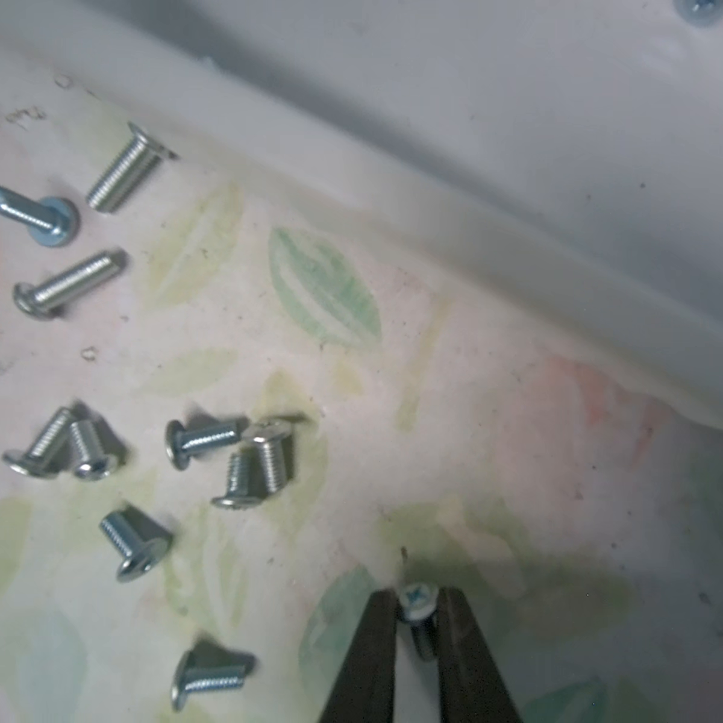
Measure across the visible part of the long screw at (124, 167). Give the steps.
True span ≈ 2.2 cm
Opposite edges: (95, 209), (148, 136)
Apparent span = √((148 - 95)² + (209 - 136)²) = 90 px
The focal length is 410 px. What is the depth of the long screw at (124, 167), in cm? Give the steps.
Depth = focal length · true span / apparent span = 410 · 2.2 / 90 = 10.0 cm
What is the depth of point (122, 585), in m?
0.106
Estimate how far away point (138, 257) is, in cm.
10.5
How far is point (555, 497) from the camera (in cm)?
10.3
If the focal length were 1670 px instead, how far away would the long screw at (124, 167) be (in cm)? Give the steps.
Depth = focal length · true span / apparent span = 1670 · 2.2 / 90 = 40.8 cm
